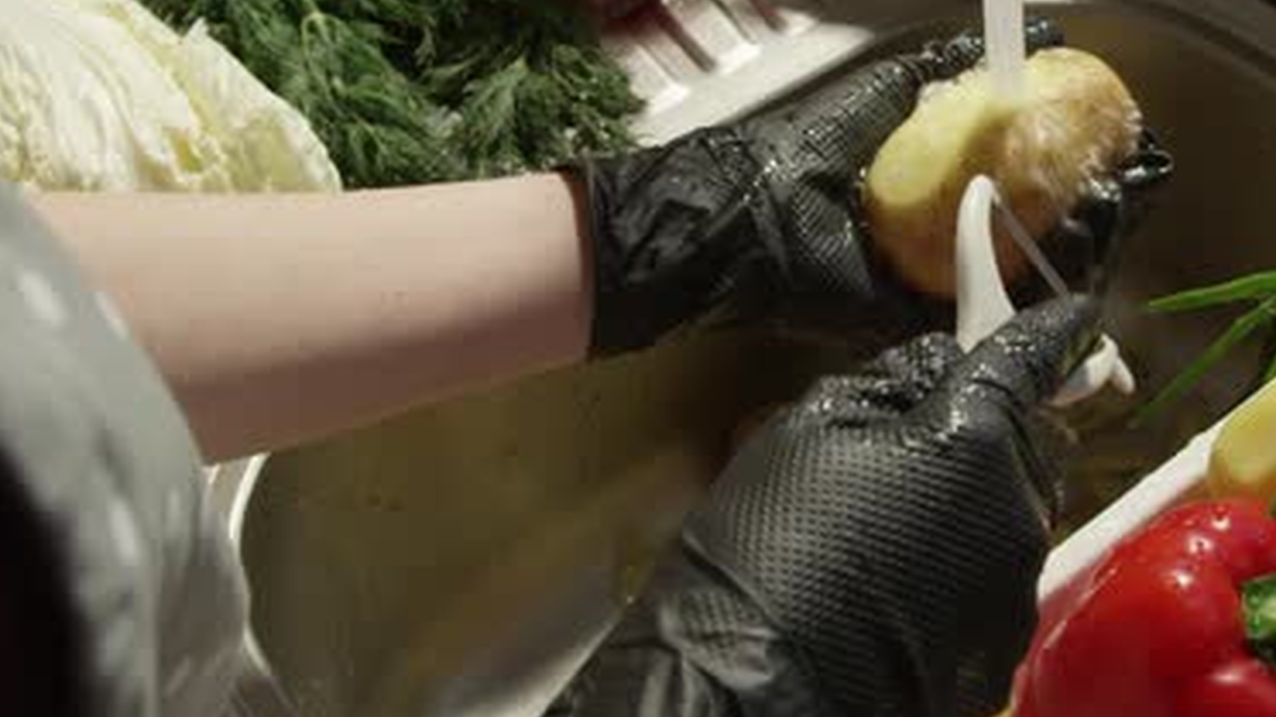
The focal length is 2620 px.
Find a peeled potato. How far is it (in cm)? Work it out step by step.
Pixel: (999, 149)
Edge pixels: (872, 234), (1126, 87)
Size in the image = √((1126 - 872)² + (234 - 87)²) = 293 px
Physical size ≈ 9.4 cm
Depth = focal length · physical size / size in the image = 2620 · 9.4 / 293 = 84.1 cm
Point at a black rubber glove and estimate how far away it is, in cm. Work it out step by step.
Pixel: (794, 214)
Edge pixels: (595, 255), (1150, 145)
Size in the image = √((1150 - 595)² + (255 - 145)²) = 566 px
Physical size ≈ 18.0 cm
Depth = focal length · physical size / size in the image = 2620 · 18.0 / 566 = 83.3 cm
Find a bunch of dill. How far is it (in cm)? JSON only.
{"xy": [372, 22], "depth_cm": 90.8}
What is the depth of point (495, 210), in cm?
80.3
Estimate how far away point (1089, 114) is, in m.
0.843
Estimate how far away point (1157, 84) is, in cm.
96.4
